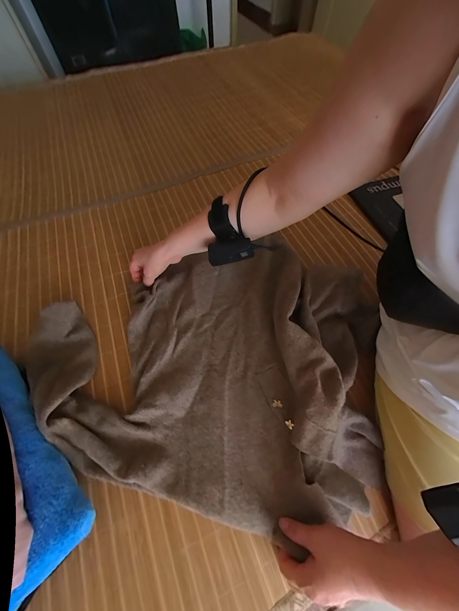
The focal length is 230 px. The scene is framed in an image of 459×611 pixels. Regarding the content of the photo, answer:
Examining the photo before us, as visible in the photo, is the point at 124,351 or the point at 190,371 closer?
the point at 190,371

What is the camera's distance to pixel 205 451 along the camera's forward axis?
34.4 centimetres

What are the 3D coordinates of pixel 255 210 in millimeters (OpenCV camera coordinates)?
(37, -137, 336)

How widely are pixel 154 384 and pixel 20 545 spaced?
20.5cm

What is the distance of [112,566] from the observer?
0.978 ft

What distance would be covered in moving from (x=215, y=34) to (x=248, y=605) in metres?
2.08

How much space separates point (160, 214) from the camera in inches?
23.59

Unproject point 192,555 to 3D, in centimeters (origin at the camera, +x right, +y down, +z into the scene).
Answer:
(-4.7, 32.4, 30.2)

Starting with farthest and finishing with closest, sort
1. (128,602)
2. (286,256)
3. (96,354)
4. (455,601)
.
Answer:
(286,256) > (96,354) > (128,602) > (455,601)

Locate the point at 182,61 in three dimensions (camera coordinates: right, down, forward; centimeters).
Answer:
(-18.6, -96.1, 91.8)

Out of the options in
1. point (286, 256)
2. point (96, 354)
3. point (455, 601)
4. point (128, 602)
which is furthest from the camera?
point (286, 256)

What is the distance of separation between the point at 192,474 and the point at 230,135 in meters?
0.91

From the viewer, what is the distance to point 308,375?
345 mm

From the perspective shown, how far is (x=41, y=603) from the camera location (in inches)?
11.11

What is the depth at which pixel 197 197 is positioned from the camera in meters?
0.64

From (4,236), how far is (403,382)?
2.797 ft

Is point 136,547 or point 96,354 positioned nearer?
point 136,547

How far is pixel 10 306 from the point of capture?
1.515 ft

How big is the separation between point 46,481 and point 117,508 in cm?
10.8

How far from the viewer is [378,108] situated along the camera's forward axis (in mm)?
182

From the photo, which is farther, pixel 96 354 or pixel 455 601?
pixel 96 354

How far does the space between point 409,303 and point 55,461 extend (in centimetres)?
50.4

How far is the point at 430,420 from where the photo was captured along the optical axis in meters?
0.31
